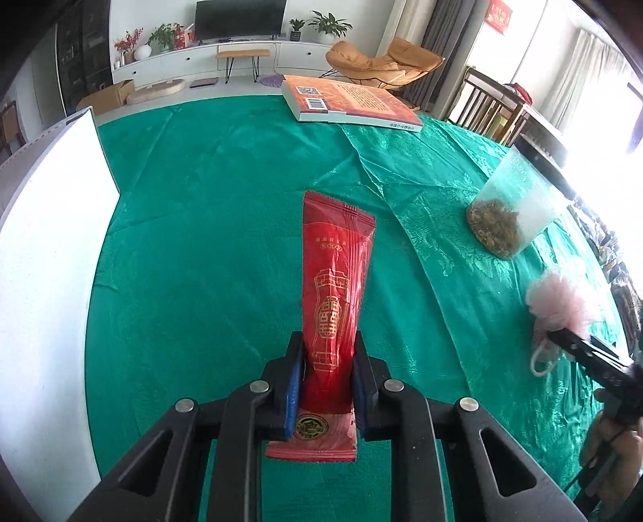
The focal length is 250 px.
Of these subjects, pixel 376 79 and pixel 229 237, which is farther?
pixel 376 79

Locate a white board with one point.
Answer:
(48,249)

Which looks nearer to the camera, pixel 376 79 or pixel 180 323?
pixel 180 323

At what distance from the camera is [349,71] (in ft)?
4.08

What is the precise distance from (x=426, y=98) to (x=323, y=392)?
256.8 cm

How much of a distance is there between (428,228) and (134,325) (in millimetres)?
248

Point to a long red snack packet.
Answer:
(335, 288)

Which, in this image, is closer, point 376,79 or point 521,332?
point 521,332

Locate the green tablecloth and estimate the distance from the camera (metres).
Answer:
(209, 224), 0.170 metres

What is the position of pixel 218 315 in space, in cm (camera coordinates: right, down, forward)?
(-6.5, 2.4, 13.8)

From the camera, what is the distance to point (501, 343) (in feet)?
0.54

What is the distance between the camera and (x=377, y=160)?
0.840 ft

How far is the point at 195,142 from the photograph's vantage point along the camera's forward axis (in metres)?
0.22

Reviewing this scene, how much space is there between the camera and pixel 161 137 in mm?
222

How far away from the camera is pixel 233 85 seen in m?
1.52

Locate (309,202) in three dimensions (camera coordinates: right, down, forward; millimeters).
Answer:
(-7, -33, 106)

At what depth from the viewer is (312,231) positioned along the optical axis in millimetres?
103

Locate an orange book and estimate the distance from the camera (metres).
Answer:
[354, 105], 0.293 metres

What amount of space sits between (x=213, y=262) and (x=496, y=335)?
0.746ft

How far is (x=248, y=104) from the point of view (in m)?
0.29

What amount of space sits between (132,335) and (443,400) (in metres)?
0.20
